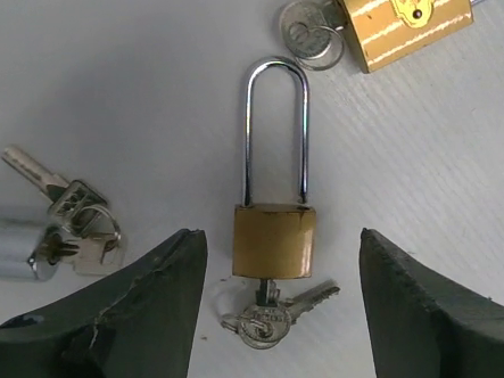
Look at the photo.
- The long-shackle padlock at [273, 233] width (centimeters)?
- 2.4cm
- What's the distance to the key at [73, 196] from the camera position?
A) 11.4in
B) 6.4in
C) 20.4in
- B) 6.4in
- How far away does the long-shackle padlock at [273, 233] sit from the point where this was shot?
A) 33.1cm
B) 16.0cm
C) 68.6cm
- B) 16.0cm
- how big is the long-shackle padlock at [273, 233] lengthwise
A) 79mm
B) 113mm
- A) 79mm
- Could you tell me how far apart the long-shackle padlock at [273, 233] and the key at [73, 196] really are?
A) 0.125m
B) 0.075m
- B) 0.075m
